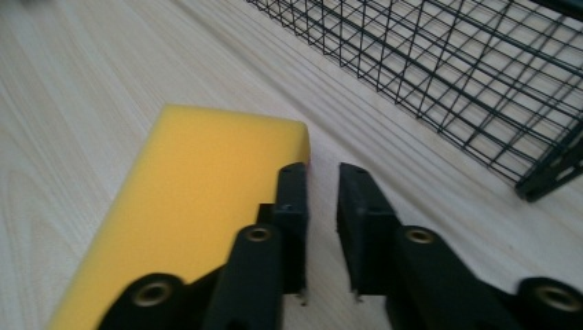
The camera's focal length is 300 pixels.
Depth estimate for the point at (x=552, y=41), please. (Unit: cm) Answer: roughly 16.4 centimeters
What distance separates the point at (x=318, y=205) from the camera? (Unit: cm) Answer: roughly 14.0 centimeters
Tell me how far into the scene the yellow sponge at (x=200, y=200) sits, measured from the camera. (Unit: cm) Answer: roughly 11.7 centimeters
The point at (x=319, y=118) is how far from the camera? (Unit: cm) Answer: roughly 16.1 centimeters
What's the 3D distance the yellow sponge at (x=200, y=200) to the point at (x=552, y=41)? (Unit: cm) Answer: roughly 20.3 centimeters
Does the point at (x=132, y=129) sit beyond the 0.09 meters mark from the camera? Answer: yes
